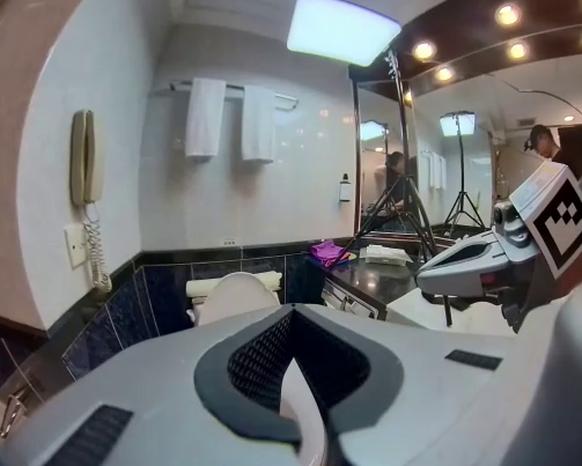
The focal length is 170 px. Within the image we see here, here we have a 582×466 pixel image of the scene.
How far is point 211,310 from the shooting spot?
606mm

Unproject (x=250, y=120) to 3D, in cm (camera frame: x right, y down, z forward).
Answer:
(-17.7, -48.1, 65.7)

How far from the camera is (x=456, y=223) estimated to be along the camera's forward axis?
974mm

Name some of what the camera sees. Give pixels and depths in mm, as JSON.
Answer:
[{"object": "lid", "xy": [237, 294], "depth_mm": 656}]

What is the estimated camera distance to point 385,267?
0.807m

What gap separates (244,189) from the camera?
2.566 ft

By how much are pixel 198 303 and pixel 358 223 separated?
0.972 m

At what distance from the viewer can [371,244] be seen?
1.029 metres

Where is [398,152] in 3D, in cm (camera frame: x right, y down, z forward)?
(84.1, -61.8, 114.8)

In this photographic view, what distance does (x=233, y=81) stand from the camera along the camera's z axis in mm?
649

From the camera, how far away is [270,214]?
0.853m

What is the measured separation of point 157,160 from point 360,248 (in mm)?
1178

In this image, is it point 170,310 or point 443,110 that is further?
point 443,110

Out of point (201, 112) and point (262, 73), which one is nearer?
point (201, 112)

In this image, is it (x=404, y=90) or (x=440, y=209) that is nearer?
(x=404, y=90)

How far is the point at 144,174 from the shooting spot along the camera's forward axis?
1.949 ft

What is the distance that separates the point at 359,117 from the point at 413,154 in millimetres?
424

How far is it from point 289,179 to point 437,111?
1.325 meters
